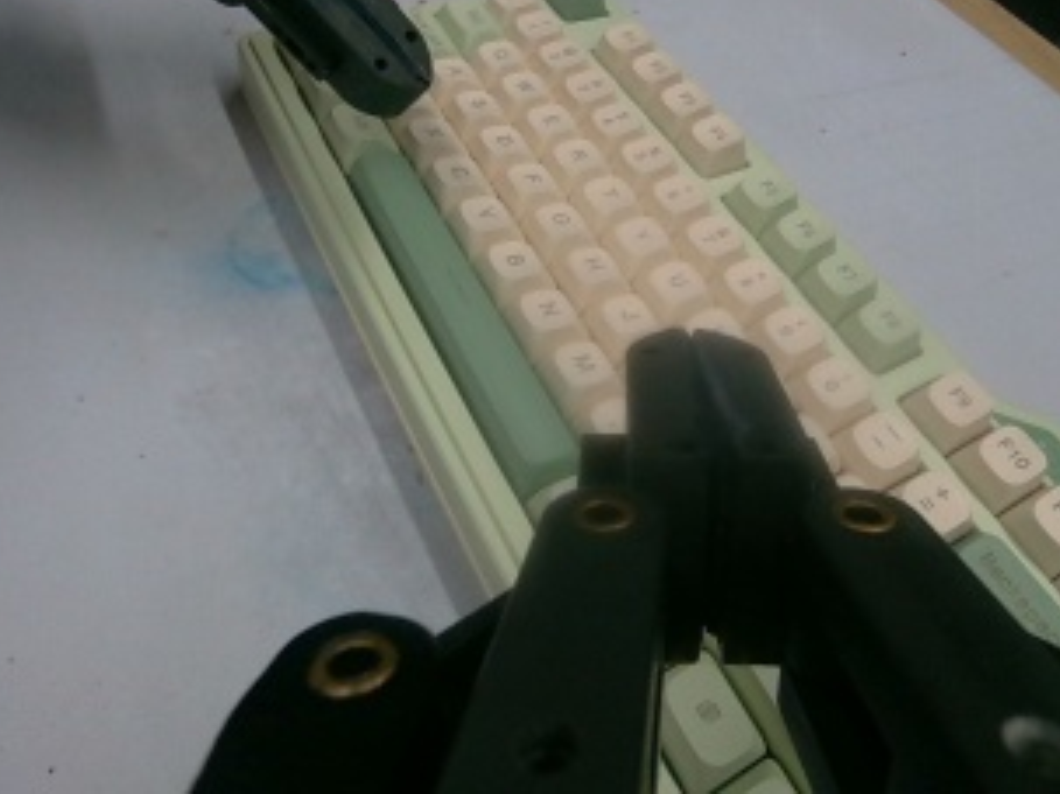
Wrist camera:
the space bar seen at (523, 428) width (m)	0.017
camera depth of the keyboard seen at (550, 218) (m)	0.218
dist the keyboard seen at (550, 218) to the space bar seen at (523, 428) (m)	0.071
the space bar seen at (523, 428) distance from lens (m)	0.177
